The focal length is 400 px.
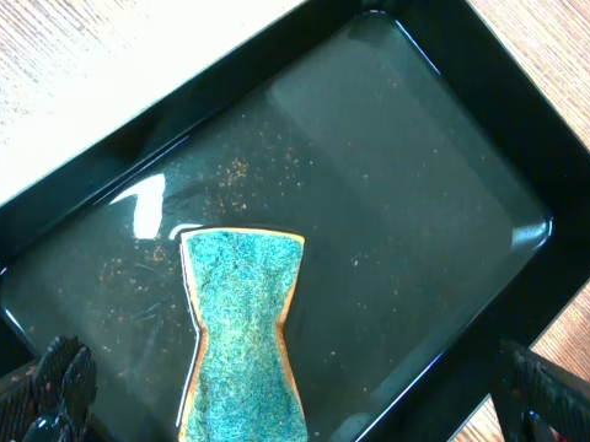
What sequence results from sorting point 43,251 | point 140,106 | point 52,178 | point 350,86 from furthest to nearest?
point 350,86, point 140,106, point 43,251, point 52,178

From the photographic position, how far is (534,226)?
0.762 feet

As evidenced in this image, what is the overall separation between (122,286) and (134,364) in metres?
0.04

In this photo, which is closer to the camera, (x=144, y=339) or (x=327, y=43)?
(x=144, y=339)

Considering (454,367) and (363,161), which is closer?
(454,367)

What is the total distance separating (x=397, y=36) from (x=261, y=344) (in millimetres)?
190

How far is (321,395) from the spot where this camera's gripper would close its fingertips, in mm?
115

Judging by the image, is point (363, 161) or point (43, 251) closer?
point (43, 251)

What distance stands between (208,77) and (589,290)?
0.815 ft

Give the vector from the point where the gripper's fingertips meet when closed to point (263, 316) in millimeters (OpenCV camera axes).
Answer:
(-11, 5, 69)

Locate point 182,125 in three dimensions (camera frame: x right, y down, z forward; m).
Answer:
(-0.055, -0.047, 0.194)

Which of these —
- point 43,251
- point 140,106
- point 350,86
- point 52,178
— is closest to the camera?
point 52,178

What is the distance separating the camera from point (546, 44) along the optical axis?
0.854 feet

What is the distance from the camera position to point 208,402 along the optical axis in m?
0.16

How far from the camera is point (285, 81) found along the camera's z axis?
8.54 inches

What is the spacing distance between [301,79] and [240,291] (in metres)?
0.12

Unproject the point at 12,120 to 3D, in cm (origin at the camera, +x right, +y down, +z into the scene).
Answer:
(-13.6, -4.8, 19.0)

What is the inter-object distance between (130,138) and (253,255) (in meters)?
0.07

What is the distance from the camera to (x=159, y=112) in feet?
0.56

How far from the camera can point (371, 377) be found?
20.3 centimetres

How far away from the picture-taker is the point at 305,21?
0.639ft

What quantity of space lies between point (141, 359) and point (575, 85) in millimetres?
307

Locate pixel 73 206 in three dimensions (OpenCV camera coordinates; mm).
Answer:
(-102, -7, 182)

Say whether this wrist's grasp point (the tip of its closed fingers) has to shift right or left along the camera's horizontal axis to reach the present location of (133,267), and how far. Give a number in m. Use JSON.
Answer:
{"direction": "left", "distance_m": 0.075}

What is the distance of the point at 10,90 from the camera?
192 millimetres

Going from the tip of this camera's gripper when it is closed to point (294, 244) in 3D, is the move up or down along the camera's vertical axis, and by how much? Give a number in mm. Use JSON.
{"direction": "up", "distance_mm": 24}

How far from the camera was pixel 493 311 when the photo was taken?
21.3 centimetres
